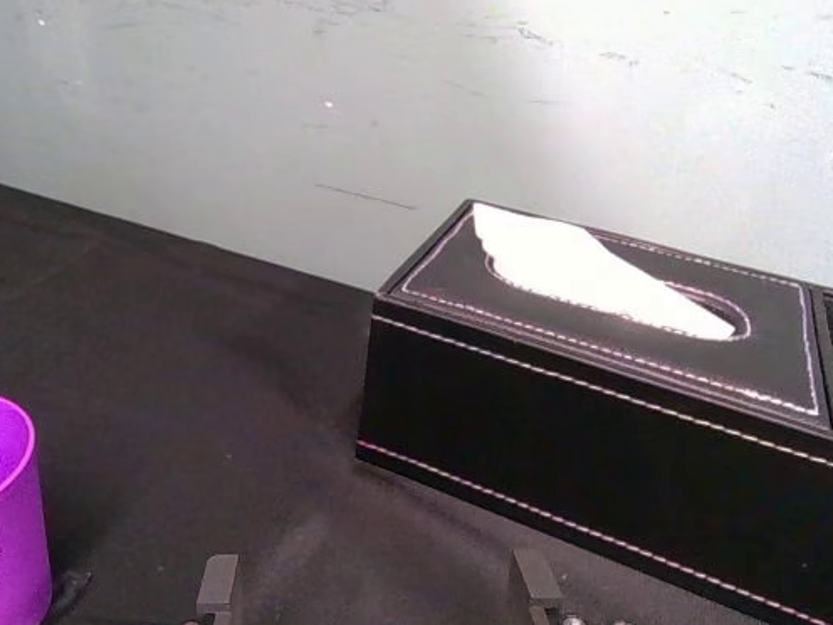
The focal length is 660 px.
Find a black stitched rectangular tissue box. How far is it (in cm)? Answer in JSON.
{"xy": [675, 452], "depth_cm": 25.0}
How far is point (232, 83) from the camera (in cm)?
72.4
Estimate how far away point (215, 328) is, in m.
0.419
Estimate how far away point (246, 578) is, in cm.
27.3
